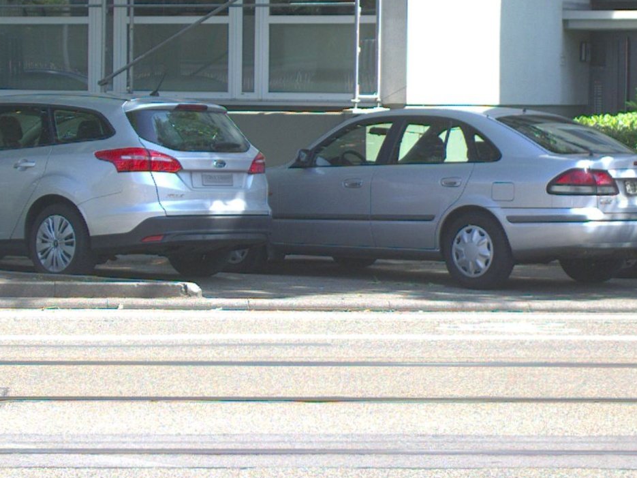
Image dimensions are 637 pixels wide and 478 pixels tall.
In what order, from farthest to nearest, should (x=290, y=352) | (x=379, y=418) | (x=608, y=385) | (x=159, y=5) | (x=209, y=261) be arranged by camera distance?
(x=159, y=5)
(x=209, y=261)
(x=290, y=352)
(x=608, y=385)
(x=379, y=418)

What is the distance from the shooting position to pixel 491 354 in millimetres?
13536

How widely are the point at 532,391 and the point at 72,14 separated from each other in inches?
744

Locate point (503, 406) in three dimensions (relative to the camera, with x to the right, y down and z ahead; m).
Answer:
(0.89, 0.81, 11.34)

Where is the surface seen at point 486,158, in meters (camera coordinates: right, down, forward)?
(1.41, -0.67, 19.65)

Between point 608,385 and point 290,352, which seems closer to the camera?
point 608,385

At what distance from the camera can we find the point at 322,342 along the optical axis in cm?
1403

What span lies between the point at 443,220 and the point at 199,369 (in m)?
6.22

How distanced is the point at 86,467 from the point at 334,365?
142 inches

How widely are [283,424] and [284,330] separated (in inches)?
179

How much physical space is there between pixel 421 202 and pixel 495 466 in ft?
30.5

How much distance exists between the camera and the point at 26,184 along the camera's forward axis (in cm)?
1827

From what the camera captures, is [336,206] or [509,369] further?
[336,206]

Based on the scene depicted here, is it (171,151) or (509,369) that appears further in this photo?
(171,151)

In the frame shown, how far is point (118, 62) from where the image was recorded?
91.0 feet

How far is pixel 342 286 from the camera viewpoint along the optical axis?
1863 cm

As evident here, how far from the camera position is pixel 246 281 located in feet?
61.8

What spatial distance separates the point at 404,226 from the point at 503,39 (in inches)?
402

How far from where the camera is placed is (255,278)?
63.1ft

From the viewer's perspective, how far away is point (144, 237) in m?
17.7

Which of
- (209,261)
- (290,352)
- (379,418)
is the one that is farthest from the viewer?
(209,261)

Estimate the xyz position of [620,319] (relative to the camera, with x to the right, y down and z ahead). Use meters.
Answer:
(2.10, 0.56, 16.34)

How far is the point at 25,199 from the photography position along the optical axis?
1840 centimetres
